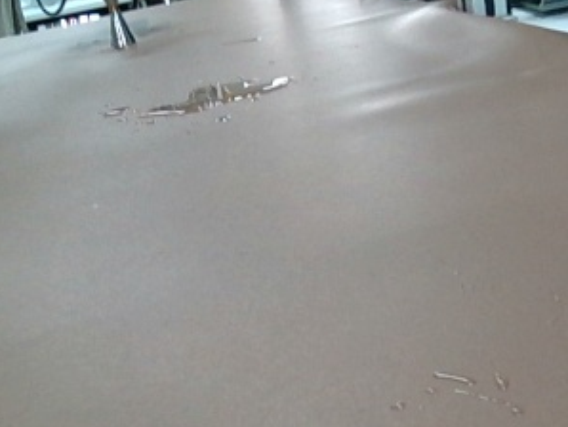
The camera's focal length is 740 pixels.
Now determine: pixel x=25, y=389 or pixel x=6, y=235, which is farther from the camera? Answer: pixel x=6, y=235
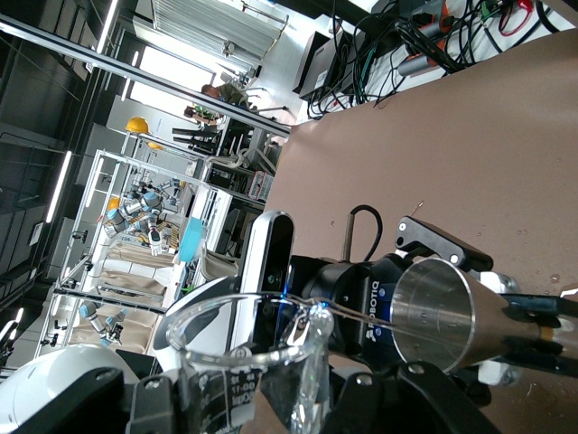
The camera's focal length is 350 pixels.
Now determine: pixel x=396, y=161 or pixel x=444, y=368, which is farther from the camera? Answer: pixel x=396, y=161
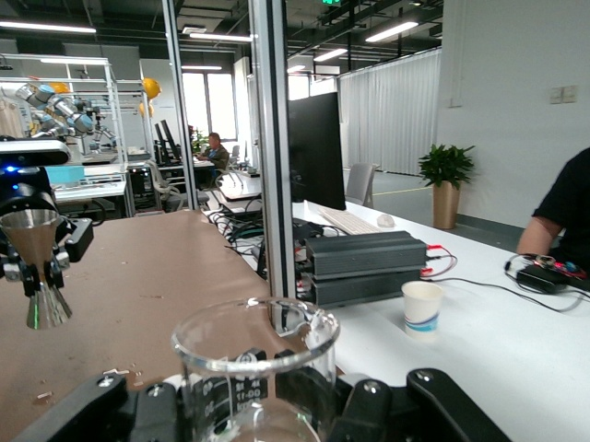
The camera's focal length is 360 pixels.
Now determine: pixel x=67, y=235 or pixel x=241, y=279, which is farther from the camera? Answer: pixel x=241, y=279
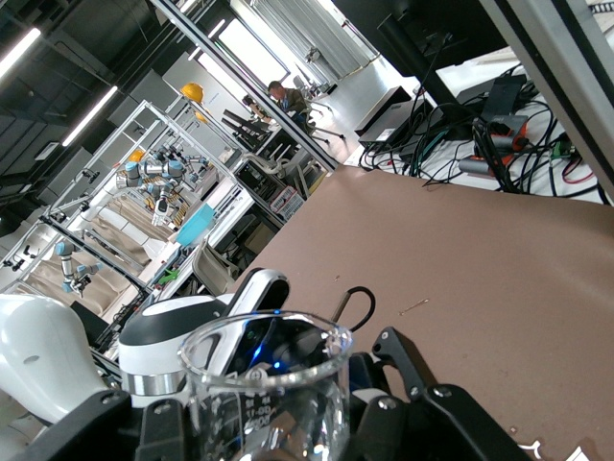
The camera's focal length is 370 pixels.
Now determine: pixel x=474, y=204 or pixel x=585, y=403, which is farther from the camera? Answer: pixel x=474, y=204
